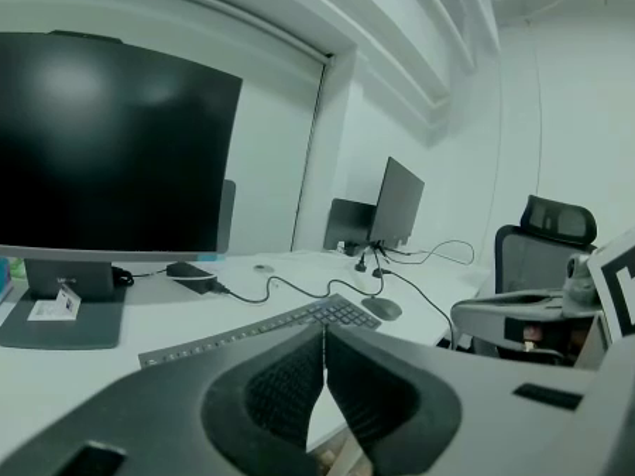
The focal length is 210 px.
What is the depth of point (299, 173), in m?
1.08
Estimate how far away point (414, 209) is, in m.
1.23
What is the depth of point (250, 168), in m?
0.92
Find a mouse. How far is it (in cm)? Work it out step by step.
Location: (383, 308)
Edges: (362, 298), (398, 316)
Size in the image = sqrt((398 - 362)^2 + (316 - 298)^2) = 40 px
True size: about 9.9 cm
Distance = focal length * true size / size in the image = 210 * 9.9 / 40 = 52.0 cm
